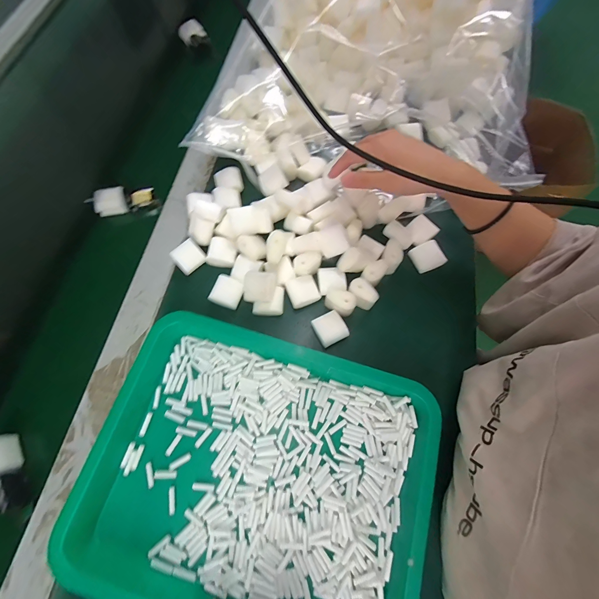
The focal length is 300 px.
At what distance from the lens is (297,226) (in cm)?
39.4

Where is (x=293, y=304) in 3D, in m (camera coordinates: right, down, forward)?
(-0.007, 0.007, 0.372)

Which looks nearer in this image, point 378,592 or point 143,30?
point 378,592

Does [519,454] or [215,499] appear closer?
[519,454]

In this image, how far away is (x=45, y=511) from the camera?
309 mm

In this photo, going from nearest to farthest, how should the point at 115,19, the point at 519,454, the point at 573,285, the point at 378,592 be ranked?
the point at 519,454, the point at 573,285, the point at 378,592, the point at 115,19

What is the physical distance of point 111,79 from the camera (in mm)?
949

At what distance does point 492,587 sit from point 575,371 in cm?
15.8

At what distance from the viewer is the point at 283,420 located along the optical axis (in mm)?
327

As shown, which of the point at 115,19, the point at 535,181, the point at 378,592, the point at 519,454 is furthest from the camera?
the point at 115,19

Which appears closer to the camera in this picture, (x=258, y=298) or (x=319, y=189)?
(x=258, y=298)

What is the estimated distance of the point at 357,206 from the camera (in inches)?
15.80

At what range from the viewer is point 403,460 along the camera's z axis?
307 millimetres

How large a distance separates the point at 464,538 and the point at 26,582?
1.342 ft

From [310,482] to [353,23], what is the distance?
2.053 feet

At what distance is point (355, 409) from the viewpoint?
329mm

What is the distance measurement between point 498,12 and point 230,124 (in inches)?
15.23

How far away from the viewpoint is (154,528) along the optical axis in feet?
0.955

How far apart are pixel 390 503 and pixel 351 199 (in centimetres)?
35.6

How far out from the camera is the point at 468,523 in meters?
0.237

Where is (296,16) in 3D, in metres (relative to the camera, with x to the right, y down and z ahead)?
(-0.005, -0.442, 0.462)

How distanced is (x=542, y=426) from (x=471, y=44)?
50.7 cm

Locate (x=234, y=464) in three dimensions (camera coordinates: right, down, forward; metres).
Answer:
(-0.069, 0.174, 0.310)
